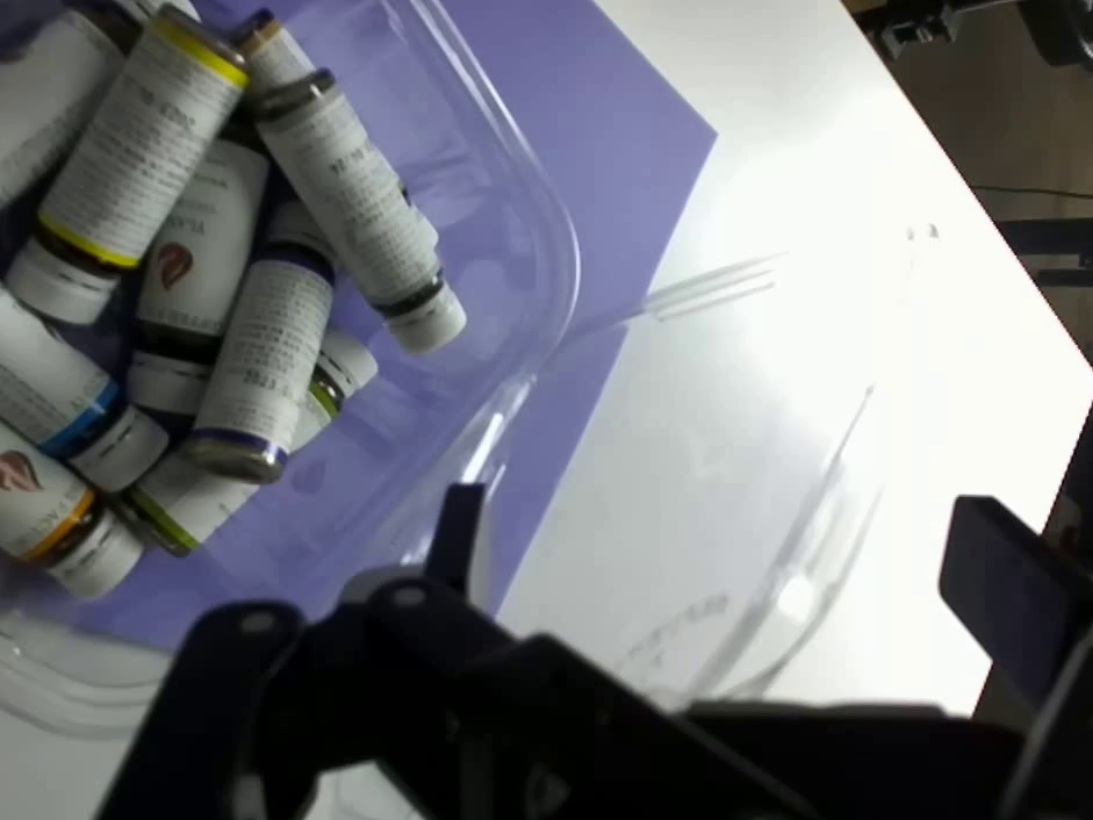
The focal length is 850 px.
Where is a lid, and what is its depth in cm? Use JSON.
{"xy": [70, 294], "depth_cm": 20.6}
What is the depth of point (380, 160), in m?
0.227
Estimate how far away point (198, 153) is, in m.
0.207
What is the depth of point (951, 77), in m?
1.789
